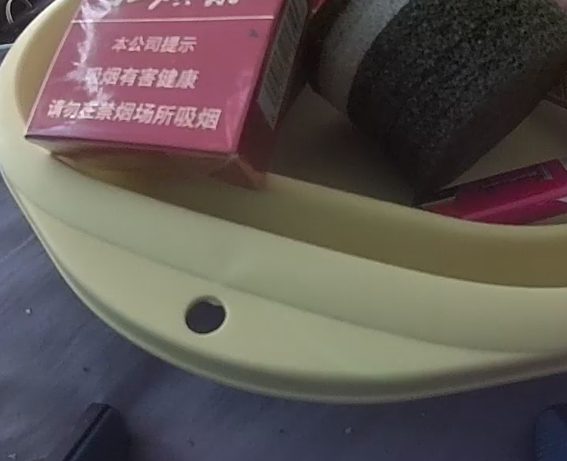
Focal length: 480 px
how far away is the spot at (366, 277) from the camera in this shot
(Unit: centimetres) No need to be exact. The depth is 8 cm.
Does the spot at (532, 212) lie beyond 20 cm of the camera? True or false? False.
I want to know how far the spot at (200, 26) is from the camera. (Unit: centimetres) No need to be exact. It's about 9 cm away.
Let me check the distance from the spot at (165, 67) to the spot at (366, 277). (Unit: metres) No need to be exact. Around 0.05 m, point to point.
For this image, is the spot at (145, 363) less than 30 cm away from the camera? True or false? True.
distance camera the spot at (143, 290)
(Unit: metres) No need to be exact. 0.09 m, roughly.
